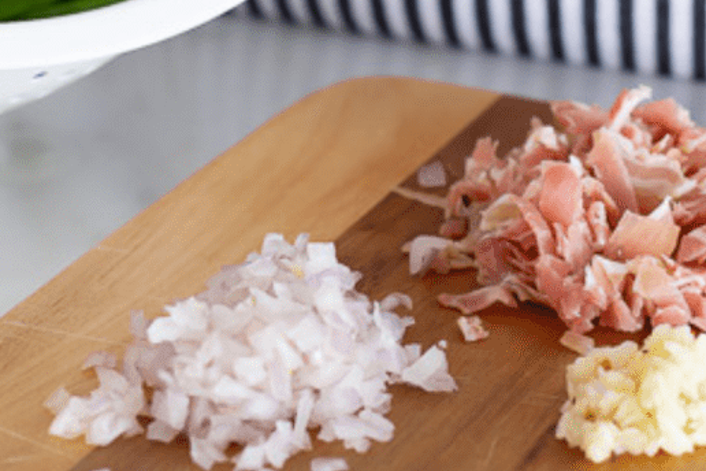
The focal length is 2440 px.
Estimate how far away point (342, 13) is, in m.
0.770
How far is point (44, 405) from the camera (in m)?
0.533
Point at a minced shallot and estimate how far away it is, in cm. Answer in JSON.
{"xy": [260, 364], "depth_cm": 52.1}
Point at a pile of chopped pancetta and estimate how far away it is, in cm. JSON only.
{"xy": [625, 222], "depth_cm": 56.7}
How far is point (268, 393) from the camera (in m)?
0.523
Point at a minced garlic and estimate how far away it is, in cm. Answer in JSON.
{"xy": [647, 399], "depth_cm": 51.8}
